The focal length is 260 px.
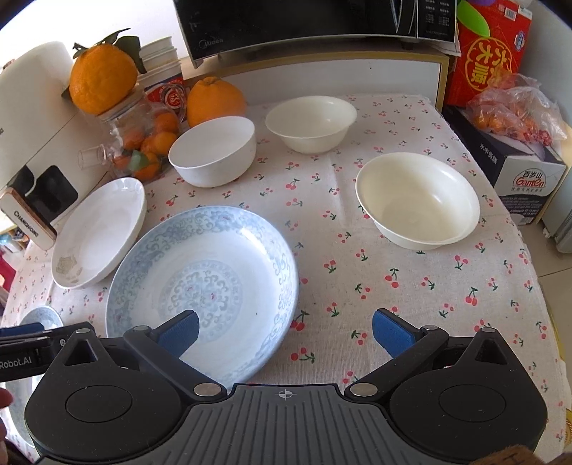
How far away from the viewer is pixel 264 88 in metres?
0.420

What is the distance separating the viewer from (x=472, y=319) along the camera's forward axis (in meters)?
0.172

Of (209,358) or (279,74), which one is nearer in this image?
(209,358)

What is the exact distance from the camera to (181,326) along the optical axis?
4.19 inches

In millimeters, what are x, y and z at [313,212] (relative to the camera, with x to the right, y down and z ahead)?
(27, -34, 260)

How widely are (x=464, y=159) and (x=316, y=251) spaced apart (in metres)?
0.235

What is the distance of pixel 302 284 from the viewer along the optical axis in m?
0.217

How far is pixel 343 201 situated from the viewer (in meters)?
0.263

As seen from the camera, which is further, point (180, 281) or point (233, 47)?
point (233, 47)

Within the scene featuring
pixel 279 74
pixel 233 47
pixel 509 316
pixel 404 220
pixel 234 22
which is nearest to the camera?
pixel 509 316

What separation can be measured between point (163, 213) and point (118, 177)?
12.0 centimetres

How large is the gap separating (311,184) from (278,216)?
0.055m

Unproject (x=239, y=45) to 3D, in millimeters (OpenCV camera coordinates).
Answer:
(-71, -307, 317)

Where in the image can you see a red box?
[490,50]

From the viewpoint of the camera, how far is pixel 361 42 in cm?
37.3

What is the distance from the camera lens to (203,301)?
0.701ft

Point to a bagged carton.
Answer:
(515, 150)

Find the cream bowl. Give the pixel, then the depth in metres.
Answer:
(418, 200), 0.245 metres

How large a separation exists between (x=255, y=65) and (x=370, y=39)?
23.2cm

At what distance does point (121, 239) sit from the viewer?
282 millimetres
